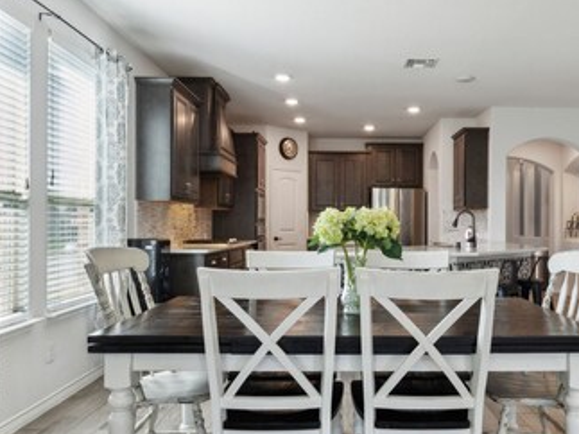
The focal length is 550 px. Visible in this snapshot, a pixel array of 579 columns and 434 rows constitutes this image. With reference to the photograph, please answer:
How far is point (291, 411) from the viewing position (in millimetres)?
1987

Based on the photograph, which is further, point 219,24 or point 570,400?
point 219,24

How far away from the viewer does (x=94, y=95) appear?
4.33m

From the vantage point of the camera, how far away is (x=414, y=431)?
6.14 ft

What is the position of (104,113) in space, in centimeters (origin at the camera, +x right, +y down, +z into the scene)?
(-134, -76, 426)

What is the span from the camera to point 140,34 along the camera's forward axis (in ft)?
15.4

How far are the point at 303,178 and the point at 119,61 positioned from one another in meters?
4.60

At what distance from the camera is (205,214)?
7090mm

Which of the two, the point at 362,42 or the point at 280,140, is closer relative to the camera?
the point at 362,42

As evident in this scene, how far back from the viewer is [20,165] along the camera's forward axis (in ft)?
11.0

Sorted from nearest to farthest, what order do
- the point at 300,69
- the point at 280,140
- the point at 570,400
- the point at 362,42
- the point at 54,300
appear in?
the point at 570,400 → the point at 54,300 → the point at 362,42 → the point at 300,69 → the point at 280,140

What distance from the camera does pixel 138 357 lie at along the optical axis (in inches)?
79.7

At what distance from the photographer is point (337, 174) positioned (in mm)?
8947

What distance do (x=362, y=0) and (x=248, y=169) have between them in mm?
4108

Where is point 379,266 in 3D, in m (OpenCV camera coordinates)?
(0.54, 0.29, 3.17)

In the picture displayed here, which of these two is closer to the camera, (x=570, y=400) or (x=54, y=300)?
(x=570, y=400)

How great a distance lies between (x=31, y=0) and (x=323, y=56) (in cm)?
235

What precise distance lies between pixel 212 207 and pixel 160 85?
192cm

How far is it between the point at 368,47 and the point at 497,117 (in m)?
2.89

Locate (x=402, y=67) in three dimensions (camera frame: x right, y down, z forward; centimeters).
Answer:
(109, -142, 514)

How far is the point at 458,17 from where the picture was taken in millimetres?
3832

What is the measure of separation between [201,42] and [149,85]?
63 centimetres

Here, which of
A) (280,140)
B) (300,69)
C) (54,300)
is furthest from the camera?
(280,140)
